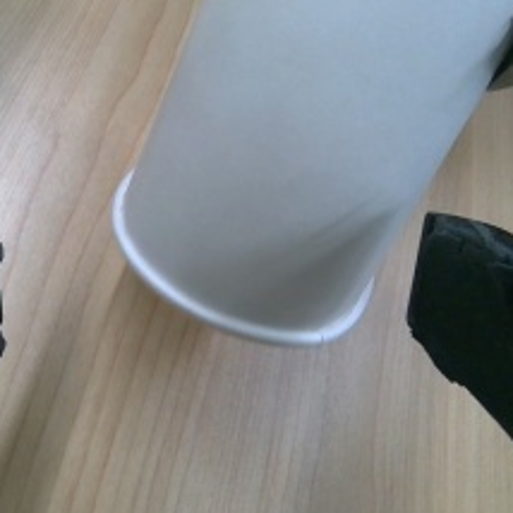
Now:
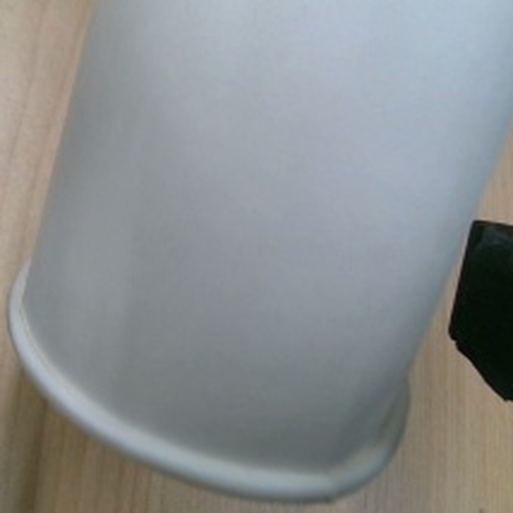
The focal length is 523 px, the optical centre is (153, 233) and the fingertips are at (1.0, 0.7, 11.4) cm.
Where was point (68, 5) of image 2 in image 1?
[135, 109]
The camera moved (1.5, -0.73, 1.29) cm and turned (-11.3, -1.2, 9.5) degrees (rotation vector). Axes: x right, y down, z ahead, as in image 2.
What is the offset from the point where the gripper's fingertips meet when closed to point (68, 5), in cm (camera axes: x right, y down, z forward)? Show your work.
Match in image 1: (135, 109)
Lens distortion: small
Without the rotation = (135, 109) rotated by (11.3, 1.2, -9.5) degrees = (115, -2)
Shift in x = 115 - 68 = 47 px
Pixels from centre = 115 - 153 = -38 px
Depth = (focal length × move right - pixels from centre × move ahead) / shift = (523 × 1.5 - (-38) × 1.29) / 47 = (784.5 - (-49.02)) / 47 = 833.52 / 47 = 17.7 cm
Right of the camera = (x - centre x) × depth / focal length = (68 - 153) × 17.7 / 523 = -2.9 cm
Down from the camera = (y - centre y) × depth / focal length = (5 - 233) × 17.7 / 523 = -7.7 cm
From the fingertips = (right, down, depth) - fingertips = (-2.9, -7.7, 17.7) - (1.0, 0.7, 11.4) = (-3.9, -8.4, 6.3) cm
Between the fingers? no
